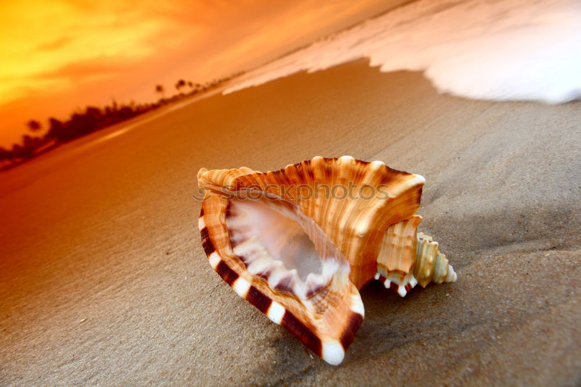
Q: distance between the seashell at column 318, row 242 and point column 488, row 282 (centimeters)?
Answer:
9.5 centimeters
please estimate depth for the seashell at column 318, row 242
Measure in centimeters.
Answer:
20.5 centimeters
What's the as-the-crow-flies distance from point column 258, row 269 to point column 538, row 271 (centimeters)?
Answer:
15.0 centimeters
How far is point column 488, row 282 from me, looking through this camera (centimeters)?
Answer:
19.1 centimeters
